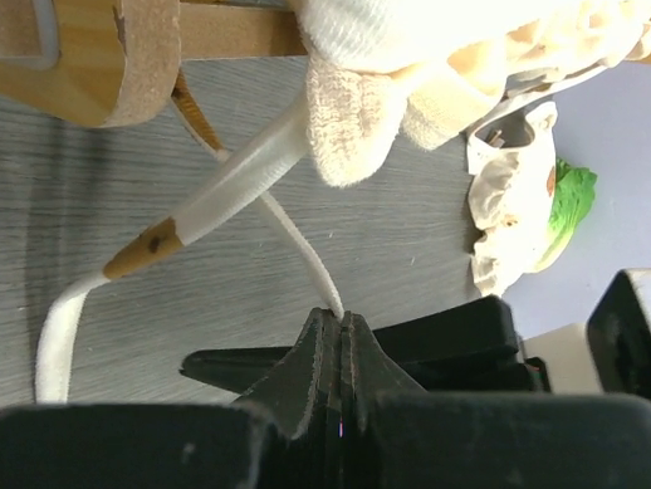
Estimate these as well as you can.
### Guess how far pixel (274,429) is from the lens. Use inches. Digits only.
1.5

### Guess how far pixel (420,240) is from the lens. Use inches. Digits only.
18.6

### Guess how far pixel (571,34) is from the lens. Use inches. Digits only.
8.9

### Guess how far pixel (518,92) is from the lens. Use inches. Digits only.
17.2

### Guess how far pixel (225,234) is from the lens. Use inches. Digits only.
10.1

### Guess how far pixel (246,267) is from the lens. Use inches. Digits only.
10.9

